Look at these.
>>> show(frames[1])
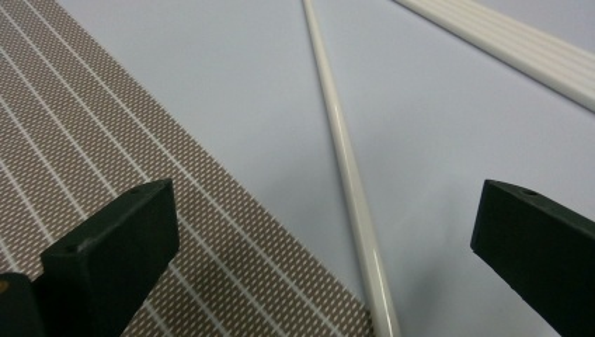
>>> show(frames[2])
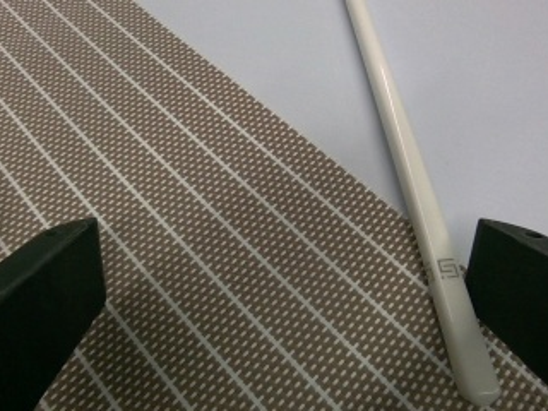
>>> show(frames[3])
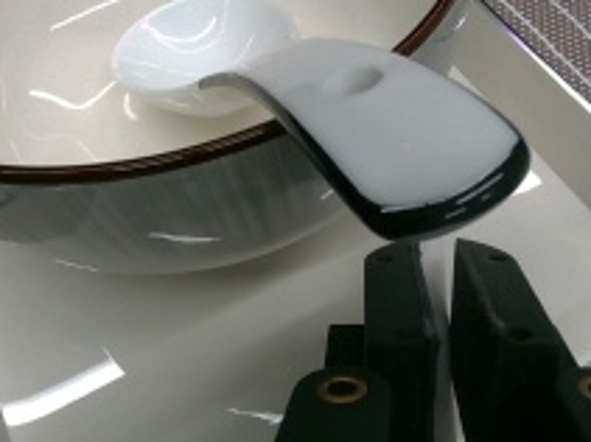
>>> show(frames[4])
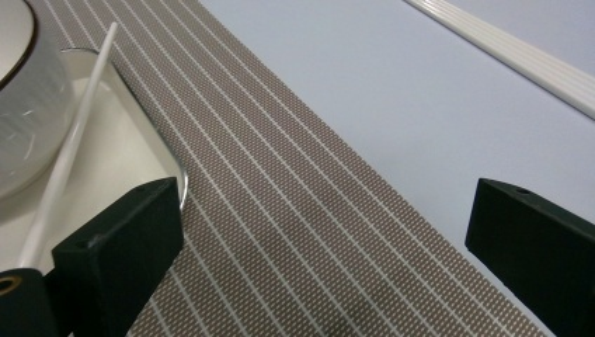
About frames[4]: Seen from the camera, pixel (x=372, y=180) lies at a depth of 0.168 m.
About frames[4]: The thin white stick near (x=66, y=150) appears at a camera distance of 0.142 m.
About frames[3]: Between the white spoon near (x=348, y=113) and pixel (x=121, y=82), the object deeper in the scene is pixel (x=121, y=82).
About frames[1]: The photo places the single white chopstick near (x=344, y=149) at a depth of 0.131 m.
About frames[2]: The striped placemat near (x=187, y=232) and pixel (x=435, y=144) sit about 0.082 m from each other.
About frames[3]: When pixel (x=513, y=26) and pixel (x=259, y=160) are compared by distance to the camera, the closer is pixel (x=259, y=160).
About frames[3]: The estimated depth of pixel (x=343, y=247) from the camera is 0.142 m.
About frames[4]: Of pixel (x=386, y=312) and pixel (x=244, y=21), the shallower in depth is pixel (x=386, y=312).
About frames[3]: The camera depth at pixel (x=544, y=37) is 0.174 m.
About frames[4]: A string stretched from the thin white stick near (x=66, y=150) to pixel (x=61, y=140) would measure 0.005 m.
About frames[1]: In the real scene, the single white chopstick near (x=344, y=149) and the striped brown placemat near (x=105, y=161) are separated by 0.100 m, point to point.
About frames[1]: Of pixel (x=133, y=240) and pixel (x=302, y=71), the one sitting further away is pixel (x=302, y=71).
